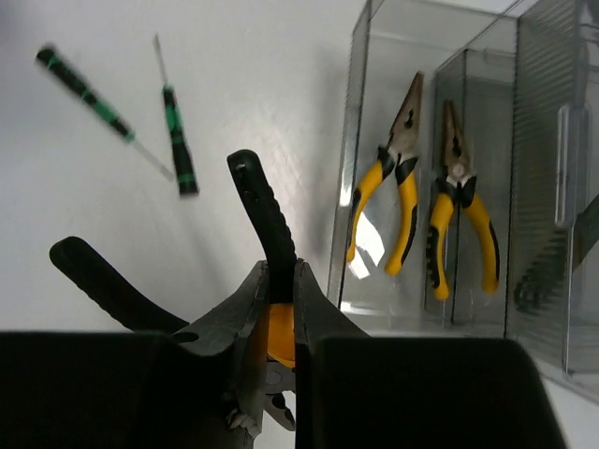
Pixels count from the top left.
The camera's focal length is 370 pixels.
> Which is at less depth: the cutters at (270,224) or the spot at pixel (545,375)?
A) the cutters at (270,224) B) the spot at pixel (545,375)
A)
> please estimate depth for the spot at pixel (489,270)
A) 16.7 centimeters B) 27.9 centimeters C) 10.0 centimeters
B)
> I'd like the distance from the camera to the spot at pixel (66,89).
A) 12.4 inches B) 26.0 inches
A)
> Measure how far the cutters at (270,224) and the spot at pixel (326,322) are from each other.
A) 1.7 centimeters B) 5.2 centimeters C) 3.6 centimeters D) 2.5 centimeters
B)
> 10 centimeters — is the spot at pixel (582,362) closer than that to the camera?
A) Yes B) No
B)
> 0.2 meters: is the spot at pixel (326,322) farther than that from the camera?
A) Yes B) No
B)
